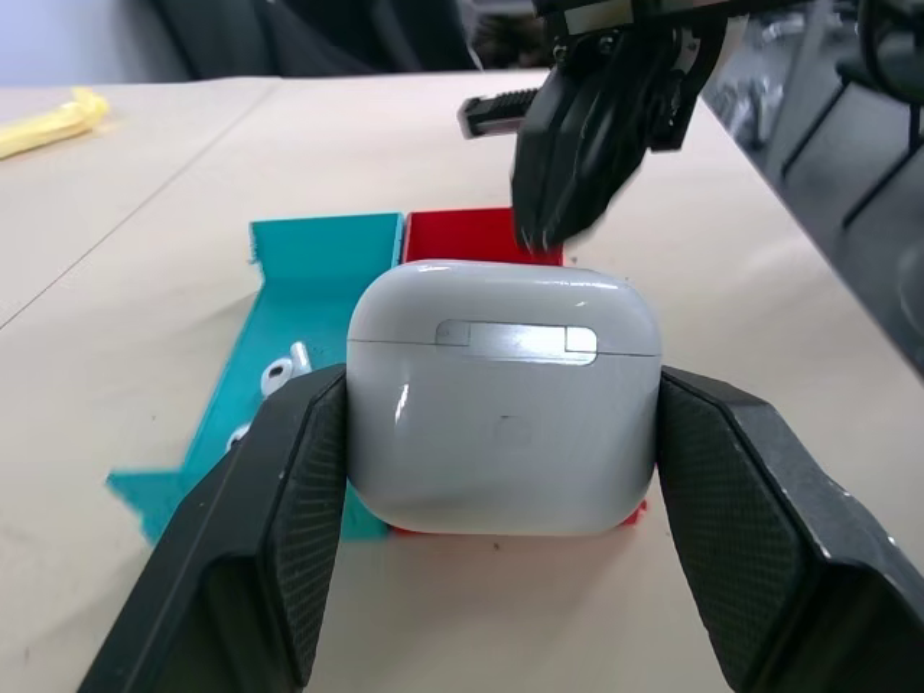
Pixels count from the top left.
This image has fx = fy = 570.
With the camera unmoved, the horizontal direction the blue tray seen at (296, 266) must move in to be centred is right.
The blue tray seen at (296, 266), when compared with the white case seen at (501, 381) in the photo, sits on the left.
Toward the white case seen at (501, 381), the blue tray seen at (296, 266) must move in the image in this vertical direction: down.
